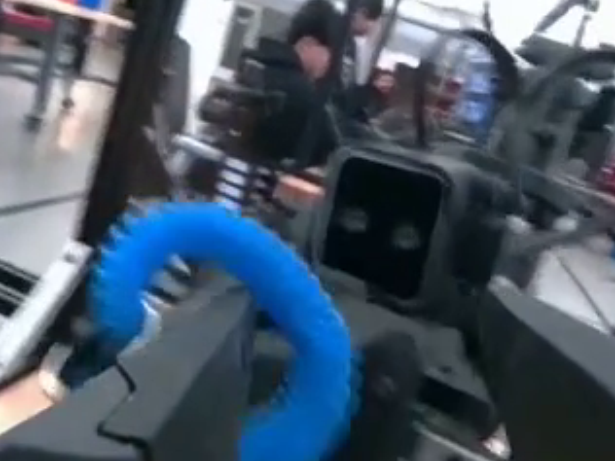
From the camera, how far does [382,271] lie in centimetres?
20.7

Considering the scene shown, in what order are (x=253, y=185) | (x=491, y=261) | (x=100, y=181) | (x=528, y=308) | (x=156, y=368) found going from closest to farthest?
(x=156, y=368)
(x=528, y=308)
(x=491, y=261)
(x=100, y=181)
(x=253, y=185)

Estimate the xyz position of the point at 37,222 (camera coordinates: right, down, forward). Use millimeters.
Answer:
(-1315, -40, 3101)

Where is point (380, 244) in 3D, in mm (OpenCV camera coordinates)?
(24, 4, 207)

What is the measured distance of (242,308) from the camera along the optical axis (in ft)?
0.313

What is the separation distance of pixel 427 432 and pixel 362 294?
0.053 meters

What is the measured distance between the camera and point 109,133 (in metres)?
0.597

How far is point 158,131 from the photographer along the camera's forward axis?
60.5 cm

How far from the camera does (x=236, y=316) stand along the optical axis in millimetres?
92

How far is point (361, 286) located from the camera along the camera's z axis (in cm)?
21.0

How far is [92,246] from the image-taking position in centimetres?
62.4

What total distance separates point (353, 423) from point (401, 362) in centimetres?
1.9

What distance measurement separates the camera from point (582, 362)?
0.076 m

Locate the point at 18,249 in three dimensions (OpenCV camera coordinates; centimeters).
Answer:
(-124.8, 8.3, 274.8)

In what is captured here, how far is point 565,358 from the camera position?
0.079 meters

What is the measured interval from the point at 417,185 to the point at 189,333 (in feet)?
0.422

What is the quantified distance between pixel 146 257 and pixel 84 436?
2.17 inches

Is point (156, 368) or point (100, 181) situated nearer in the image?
point (156, 368)

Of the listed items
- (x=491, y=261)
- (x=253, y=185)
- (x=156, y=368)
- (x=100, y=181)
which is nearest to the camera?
(x=156, y=368)

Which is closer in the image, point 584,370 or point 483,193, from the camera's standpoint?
point 584,370

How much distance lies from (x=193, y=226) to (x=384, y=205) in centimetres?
10.7

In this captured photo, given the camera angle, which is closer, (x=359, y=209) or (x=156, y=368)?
(x=156, y=368)
